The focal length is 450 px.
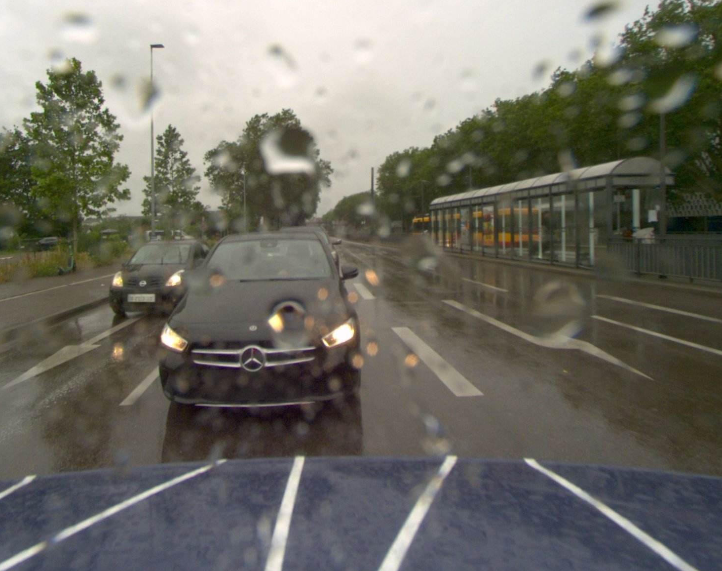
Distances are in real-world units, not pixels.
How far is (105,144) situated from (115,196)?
2329 millimetres

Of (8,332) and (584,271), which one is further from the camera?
(584,271)

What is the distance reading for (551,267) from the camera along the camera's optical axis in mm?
16047

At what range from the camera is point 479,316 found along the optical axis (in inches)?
339

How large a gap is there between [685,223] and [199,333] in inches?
3390

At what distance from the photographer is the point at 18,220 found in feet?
155

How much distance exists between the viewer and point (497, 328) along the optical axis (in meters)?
7.73

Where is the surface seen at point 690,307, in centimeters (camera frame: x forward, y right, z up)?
(915, 584, -34)

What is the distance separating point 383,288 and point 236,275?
6563mm

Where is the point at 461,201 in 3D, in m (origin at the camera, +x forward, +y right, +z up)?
(23.65, 4.95, 4.39)

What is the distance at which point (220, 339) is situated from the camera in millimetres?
3602

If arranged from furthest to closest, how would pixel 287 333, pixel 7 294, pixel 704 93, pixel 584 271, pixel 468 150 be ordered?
pixel 468 150
pixel 704 93
pixel 584 271
pixel 7 294
pixel 287 333

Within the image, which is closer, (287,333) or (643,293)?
(287,333)

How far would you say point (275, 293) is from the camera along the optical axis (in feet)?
15.3

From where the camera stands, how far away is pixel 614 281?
12.2 m

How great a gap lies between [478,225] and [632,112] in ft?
68.3

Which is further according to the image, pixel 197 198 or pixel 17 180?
pixel 17 180

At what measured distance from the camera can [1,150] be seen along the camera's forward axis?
157ft

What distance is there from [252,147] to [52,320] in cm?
4920

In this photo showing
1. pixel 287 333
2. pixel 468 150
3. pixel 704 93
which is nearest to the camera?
pixel 287 333

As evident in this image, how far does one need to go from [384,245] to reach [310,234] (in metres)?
29.0

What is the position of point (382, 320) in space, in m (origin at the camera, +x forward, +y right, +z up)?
(8.35, 0.32, -0.60)

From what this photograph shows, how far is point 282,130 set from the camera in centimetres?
5856
